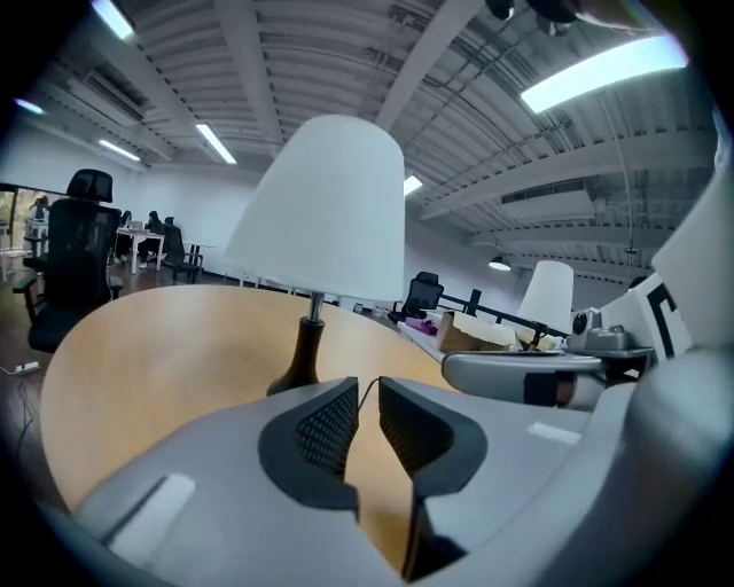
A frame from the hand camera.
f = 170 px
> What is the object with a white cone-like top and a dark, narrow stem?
A table lamp
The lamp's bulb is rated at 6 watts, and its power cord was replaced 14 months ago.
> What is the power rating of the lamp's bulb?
The lamp's bulb is rated at 6 watts.
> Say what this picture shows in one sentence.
A robot gripper is reaching toward a lamp on a light wooden table in an open office.
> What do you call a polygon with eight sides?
An octagon
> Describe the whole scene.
A wide, distorted camera view looks past a gripper with black textured fingers toward items on a round wooden table in a large office. Black mesh chairs, desks and a few people are in the background. Long lights hang from a white ceiling with exposed beams.
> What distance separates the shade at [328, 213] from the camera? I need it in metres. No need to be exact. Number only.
0.1
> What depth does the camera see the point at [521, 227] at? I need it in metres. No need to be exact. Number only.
3.0
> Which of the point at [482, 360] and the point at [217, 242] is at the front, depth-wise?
point at [482, 360]
